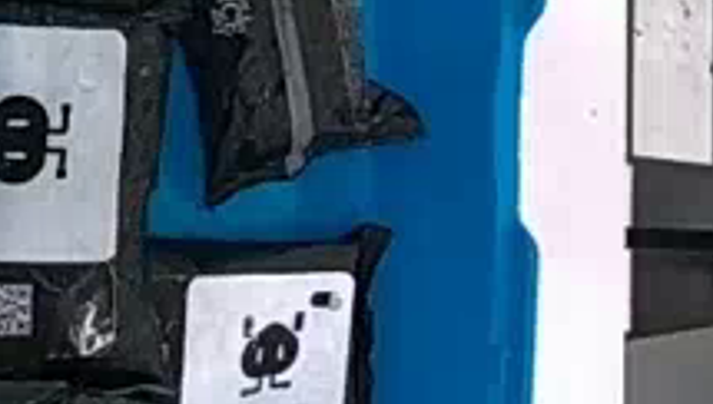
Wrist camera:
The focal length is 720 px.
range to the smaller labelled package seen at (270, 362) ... 10in
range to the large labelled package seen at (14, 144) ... 8in
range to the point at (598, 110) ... 17in
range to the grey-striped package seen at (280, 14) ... 10in
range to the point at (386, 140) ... 11in
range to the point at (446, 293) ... 11in
